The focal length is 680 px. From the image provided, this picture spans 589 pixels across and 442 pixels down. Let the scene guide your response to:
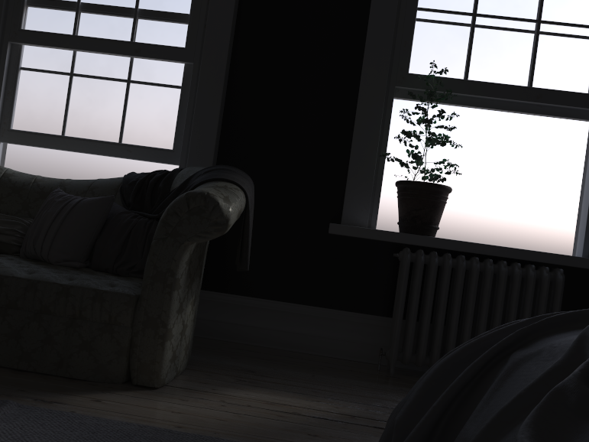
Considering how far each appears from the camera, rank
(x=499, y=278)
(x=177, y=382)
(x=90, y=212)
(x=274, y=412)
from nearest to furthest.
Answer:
(x=274, y=412)
(x=177, y=382)
(x=90, y=212)
(x=499, y=278)

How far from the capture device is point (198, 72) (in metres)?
4.75

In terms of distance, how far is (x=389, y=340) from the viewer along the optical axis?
452 cm

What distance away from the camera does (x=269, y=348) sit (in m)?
4.69

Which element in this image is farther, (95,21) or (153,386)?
(95,21)

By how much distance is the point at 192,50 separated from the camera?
4.74m

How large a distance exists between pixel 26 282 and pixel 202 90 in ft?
6.68

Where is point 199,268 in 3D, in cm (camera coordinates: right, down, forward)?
(-50, 25, 355)

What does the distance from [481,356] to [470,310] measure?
7.87 feet

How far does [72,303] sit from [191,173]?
1109mm

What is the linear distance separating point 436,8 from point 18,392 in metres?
3.58

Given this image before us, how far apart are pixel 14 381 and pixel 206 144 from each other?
7.39ft

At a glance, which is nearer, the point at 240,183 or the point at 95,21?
the point at 240,183

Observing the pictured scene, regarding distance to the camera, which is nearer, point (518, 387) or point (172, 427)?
point (518, 387)

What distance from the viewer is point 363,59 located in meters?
4.78

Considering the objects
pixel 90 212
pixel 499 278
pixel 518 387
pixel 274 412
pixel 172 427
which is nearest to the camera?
pixel 518 387

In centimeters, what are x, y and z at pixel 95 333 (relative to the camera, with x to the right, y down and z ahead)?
(-93, 53, 313)

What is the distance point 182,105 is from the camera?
4.78 meters

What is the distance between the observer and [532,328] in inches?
78.9

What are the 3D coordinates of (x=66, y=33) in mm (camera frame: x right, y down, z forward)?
(-1634, -1346, 4817)

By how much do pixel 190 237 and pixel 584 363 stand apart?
6.58 ft

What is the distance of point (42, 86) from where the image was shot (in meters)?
4.87

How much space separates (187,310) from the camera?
340cm
